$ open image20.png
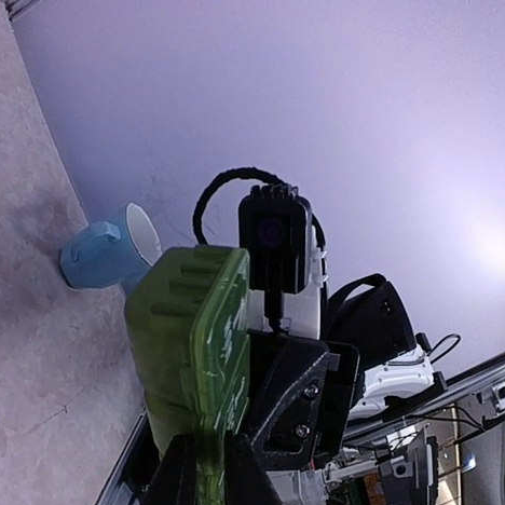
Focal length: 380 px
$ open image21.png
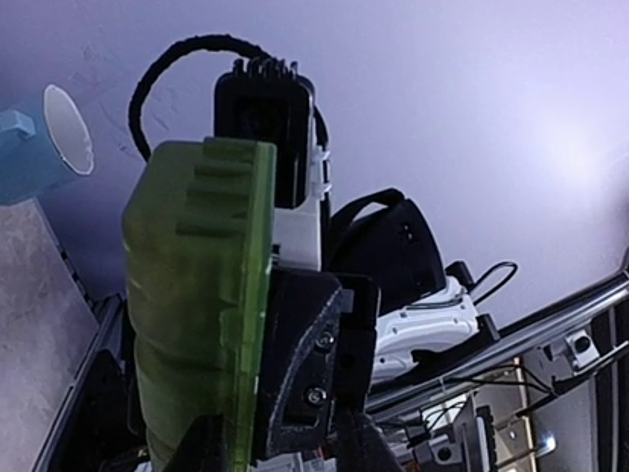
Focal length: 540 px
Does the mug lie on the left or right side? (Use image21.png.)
Left
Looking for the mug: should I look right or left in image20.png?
Left
